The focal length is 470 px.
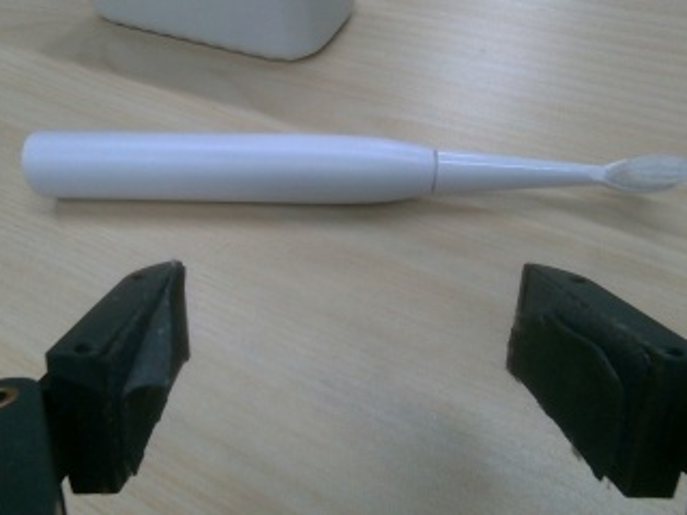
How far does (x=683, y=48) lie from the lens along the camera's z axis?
22.1cm

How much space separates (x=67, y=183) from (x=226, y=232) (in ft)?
0.21

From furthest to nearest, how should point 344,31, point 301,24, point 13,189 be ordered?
point 344,31, point 301,24, point 13,189

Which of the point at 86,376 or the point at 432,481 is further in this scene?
the point at 432,481

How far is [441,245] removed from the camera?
0.17m

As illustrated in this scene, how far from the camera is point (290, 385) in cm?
13.7

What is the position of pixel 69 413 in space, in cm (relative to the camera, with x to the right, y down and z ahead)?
(-3.9, 2.2, 6.2)

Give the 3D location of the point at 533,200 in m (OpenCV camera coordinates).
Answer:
(0.068, -0.021, 0.175)

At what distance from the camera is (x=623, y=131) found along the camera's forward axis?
0.19 meters

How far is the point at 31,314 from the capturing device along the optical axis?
15.1 centimetres

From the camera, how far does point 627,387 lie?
7.2 cm

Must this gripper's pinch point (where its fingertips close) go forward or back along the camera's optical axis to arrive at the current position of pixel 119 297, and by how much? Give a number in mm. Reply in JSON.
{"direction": "back", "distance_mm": 36}

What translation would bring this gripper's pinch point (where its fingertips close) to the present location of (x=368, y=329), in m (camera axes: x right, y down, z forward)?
(0.008, 0.014, 0.034)

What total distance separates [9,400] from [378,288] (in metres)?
0.11

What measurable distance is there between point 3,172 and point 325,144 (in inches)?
5.55

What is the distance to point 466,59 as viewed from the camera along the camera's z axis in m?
0.22

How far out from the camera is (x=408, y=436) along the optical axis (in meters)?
0.13

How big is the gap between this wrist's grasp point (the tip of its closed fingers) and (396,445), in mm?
48

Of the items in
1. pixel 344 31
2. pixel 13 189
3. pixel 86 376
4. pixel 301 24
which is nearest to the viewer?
pixel 86 376

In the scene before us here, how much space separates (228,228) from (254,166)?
25mm

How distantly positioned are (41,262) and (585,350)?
17.2 centimetres

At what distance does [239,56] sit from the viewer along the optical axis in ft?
0.74

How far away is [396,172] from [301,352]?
0.228 feet

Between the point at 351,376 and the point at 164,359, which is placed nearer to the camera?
the point at 164,359

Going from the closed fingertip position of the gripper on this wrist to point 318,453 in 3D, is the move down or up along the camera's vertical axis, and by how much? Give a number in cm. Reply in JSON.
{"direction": "down", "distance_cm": 4.5}

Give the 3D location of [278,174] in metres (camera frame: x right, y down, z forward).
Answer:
(-0.024, -0.029, 0.164)

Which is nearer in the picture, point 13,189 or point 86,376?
point 86,376
